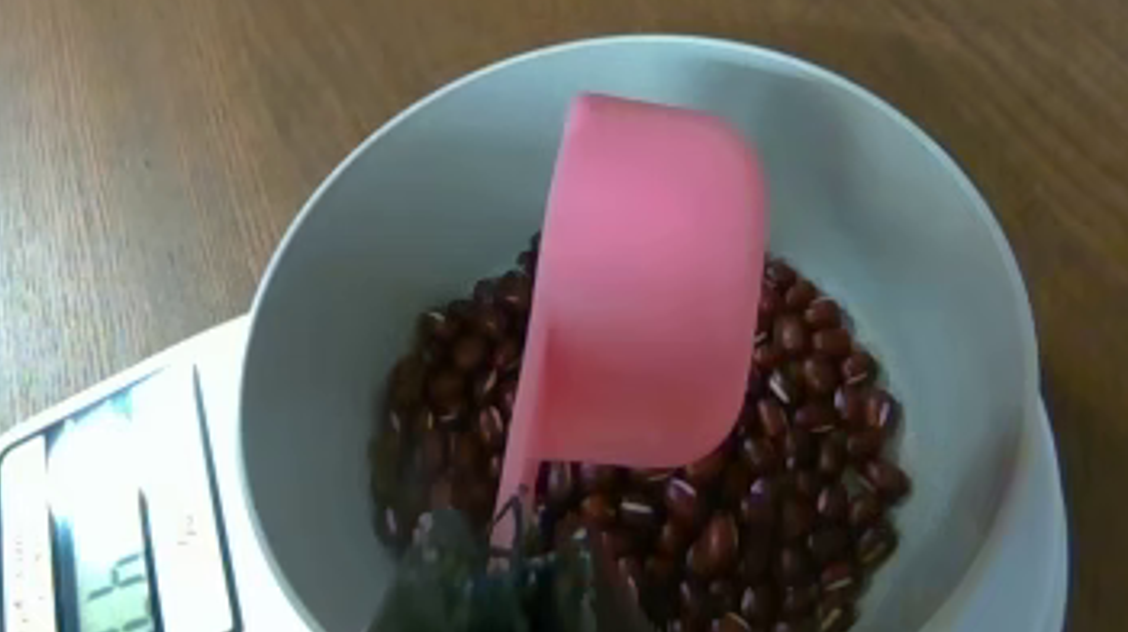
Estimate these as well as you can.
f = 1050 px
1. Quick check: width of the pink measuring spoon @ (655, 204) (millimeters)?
Around 25 millimeters.
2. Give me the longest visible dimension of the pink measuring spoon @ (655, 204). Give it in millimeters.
Around 42 millimeters.
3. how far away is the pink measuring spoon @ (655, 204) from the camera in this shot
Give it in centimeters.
Around 11.9 centimeters.
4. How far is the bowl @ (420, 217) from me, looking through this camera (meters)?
Around 0.198 meters.
